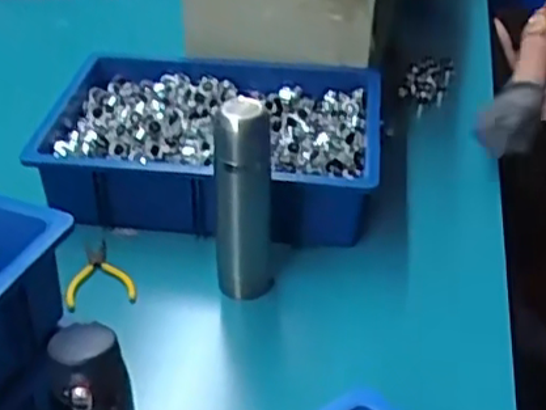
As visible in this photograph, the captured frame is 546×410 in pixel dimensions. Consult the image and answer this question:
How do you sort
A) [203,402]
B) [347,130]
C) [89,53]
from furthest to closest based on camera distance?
[89,53], [347,130], [203,402]

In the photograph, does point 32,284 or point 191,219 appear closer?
point 32,284

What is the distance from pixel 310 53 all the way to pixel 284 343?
0.450 metres

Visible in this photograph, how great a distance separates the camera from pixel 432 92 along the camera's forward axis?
4.159 feet

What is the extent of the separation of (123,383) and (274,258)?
0.359 meters

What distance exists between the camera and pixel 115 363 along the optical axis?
575mm

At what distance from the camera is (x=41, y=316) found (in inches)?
25.99

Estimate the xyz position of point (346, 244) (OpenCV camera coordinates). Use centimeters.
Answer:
(9.0, 4.8, 95.8)

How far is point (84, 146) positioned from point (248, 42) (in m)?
0.393

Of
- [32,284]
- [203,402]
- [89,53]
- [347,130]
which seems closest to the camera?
[32,284]

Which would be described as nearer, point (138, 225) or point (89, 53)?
point (138, 225)

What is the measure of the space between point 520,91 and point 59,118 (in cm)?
65.9

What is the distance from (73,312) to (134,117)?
27.5 cm

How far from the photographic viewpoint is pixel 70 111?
1063 millimetres

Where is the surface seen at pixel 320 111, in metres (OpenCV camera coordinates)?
(0.065, -0.129, 1.085)

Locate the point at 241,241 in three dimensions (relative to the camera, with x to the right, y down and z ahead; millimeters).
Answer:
(-35, 41, 866)

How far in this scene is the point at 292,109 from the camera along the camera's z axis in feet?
3.547

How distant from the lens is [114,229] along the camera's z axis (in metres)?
0.970

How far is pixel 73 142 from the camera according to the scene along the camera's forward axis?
99.6 centimetres

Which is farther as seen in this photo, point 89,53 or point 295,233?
point 89,53

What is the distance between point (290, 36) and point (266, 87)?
9.5 centimetres

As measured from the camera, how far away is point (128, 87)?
1099 millimetres

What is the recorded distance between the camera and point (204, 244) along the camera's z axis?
965 mm
